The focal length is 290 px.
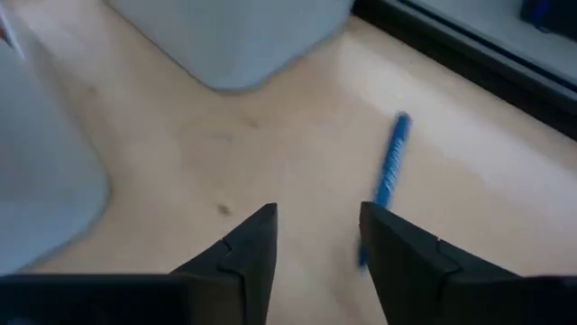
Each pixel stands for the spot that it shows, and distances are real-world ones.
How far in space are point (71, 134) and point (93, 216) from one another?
0.170 ft

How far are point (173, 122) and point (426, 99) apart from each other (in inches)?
6.08

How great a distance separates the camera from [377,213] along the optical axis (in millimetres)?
93

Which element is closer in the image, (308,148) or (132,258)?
(132,258)

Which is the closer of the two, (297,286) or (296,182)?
(297,286)

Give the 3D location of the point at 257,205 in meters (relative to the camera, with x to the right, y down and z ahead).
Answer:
(-0.016, 0.020, 0.141)

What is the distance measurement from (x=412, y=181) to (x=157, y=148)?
0.447 feet

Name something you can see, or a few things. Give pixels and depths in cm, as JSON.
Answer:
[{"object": "blue pen", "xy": [389, 162], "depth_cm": 15.5}]

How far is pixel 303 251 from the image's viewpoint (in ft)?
0.430

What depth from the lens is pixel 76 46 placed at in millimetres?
195

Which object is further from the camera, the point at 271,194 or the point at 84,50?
the point at 84,50

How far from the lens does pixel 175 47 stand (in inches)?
6.74

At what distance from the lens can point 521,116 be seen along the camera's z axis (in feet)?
0.588

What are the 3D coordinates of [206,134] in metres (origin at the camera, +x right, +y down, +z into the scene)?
(-0.046, -0.016, 0.162)

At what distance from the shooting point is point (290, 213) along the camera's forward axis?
0.140 meters

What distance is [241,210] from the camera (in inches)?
5.50

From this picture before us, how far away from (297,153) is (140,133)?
8.8 centimetres

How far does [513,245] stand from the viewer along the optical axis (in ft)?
0.449
